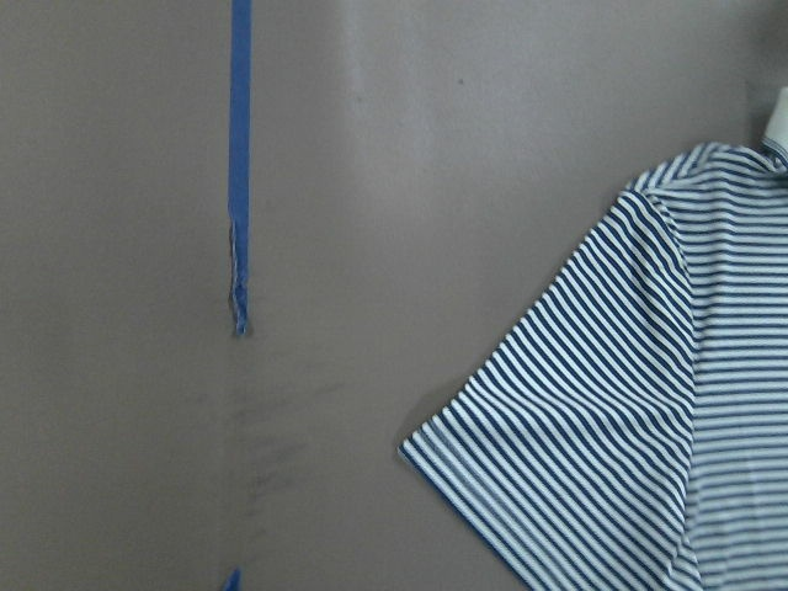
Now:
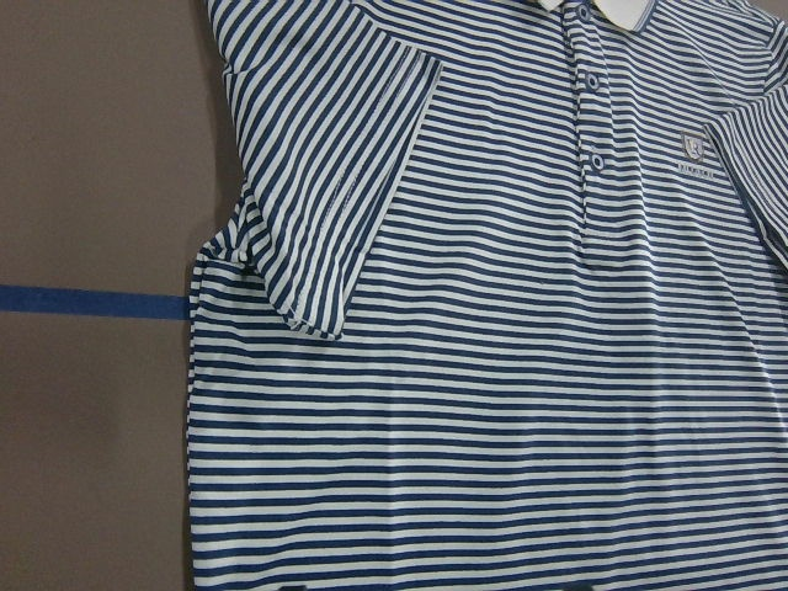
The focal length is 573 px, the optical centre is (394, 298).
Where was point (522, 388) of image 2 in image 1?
out of view
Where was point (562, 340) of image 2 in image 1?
out of view
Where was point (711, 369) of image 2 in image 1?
out of view
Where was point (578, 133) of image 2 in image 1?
out of view
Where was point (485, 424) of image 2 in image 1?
out of view
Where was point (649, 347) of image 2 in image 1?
out of view
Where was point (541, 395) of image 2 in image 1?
out of view
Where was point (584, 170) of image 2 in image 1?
out of view
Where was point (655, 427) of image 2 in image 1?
out of view
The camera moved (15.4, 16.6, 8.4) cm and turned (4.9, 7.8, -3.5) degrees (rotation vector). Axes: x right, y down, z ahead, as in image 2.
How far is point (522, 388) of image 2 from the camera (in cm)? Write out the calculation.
Same point in image 1: out of view, so can't triangulate
Estimated depth ≈ 29.6 cm
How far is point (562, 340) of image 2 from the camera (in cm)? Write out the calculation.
Same point in image 1: out of view, so can't triangulate
Estimated depth ≈ 31.1 cm
